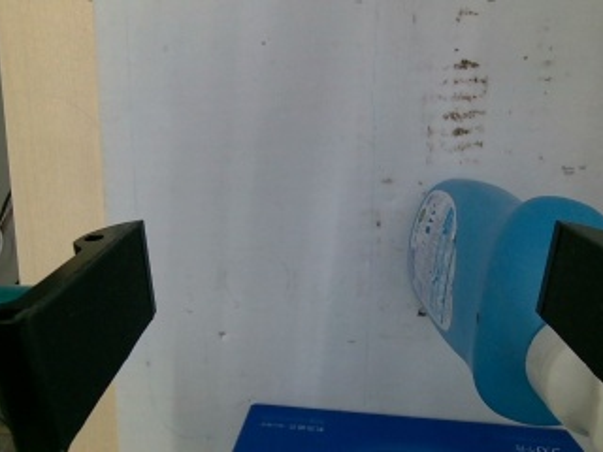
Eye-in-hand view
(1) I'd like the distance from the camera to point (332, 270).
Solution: Roughly 30.7 cm
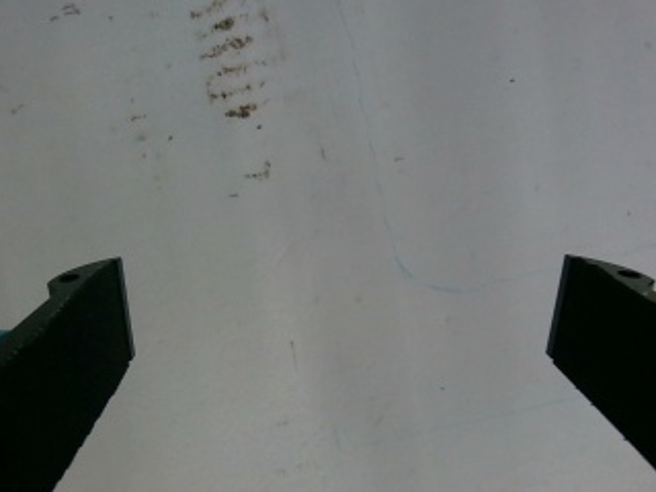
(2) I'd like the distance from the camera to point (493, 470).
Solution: Roughly 24.9 cm
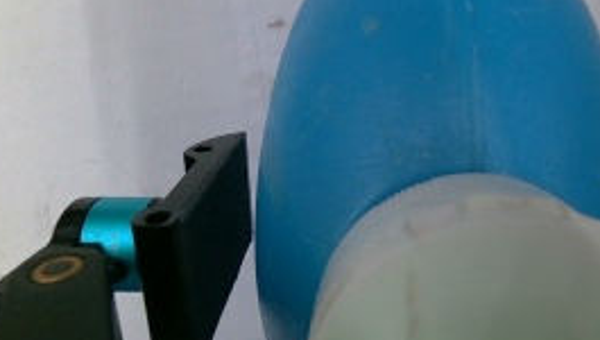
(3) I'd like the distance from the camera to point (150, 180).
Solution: Roughly 23.8 cm
